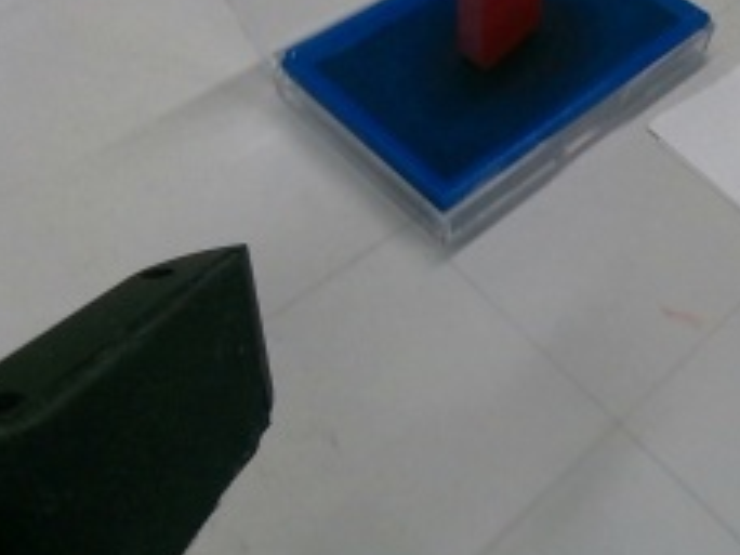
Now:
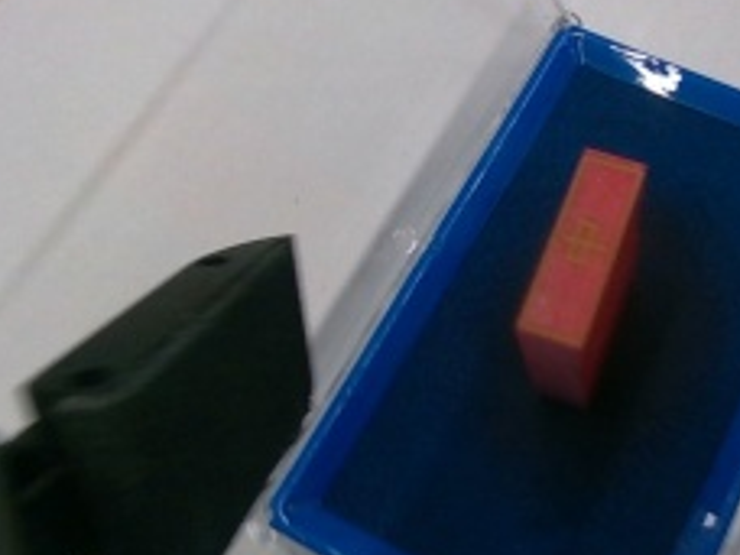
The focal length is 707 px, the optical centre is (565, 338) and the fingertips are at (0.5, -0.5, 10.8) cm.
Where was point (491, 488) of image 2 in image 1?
[413, 88]
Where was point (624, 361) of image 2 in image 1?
[514, 60]
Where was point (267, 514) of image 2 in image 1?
[282, 55]
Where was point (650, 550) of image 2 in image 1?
[490, 139]
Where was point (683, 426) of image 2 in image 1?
[534, 96]
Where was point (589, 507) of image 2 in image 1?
[464, 112]
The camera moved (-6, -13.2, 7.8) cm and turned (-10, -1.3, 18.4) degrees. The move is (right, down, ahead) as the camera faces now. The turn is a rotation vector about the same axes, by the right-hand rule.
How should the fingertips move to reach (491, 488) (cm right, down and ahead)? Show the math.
Match in image 1: (413, 88)
Lens distortion: small
With the camera's turn undone = (413, 88) rotated by (10, 1.3, -18.4) degrees = (322, 8)
Parallax in y = 8 - 488 = -480 px
Pixels from centre = 8 - 338 = -330 px
Depth = (focal length * move down - pixels from centre * move ahead) / parallax = (707 * (-13.2) - (-330) * 7.8) / (-480) = (-9332.4 - (-2574)) / (-480) = -6758.4 / (-480) = 14.1 cm
Right of the camera = (x - centre x) * depth / focal length = (491 - 565) * 14.1 / 707 = -1.5 cm
Down from the camera = (y - centre y) * depth / focal length = (488 - 338) * 14.1 / 707 = 3.0 cm
Offset = (right, down, depth) - fingertips = (-1.5, 3.0, 14.1) - (0.5, -0.5, 10.8) = (-2.0, 3.5, 3.3) cm
Between the fingers? no
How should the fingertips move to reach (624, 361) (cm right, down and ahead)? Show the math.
Match in image 1: (514, 60)
Lens distortion: small
With the camera's turn undone = (514, 60) rotated by (10, 1.3, -18.4) degrees = (413, -60)
Parallax in y = -60 - 361 = -421 px
Pixels from centre = -60 - 338 = -398 px
Depth = (focal length * move down - pixels from centre * move ahead) / parallax = (707 * (-13.2) - (-398) * 7.8) / (-421) = (-9332.4 - (-3104.4)) / (-421) = -6228 / (-421) = 14.8 cm
Right of the camera = (x - centre x) * depth / focal length = (624 - 565) * 14.8 / 707 = 1.2 cm
Down from the camera = (y - centre y) * depth / focal length = (361 - 338) * 14.8 / 707 = 0.5 cm
Offset = (right, down, depth) - fingertips = (1.2, 0.5, 14.8) - (0.5, -0.5, 10.8) = (0.7, 1.0, 4.0) cm
Between the fingers? no
